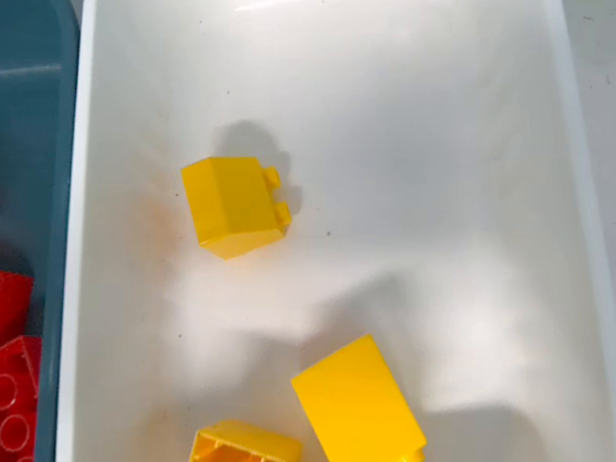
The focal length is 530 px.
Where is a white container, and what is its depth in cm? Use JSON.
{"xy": [325, 23], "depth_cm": 25.0}
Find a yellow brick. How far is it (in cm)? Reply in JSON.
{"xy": [240, 220], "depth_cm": 21.0}
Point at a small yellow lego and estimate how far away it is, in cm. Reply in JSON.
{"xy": [351, 397], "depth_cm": 18.2}
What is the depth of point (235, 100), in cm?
25.0
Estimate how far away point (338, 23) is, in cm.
25.0
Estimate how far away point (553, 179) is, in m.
0.174
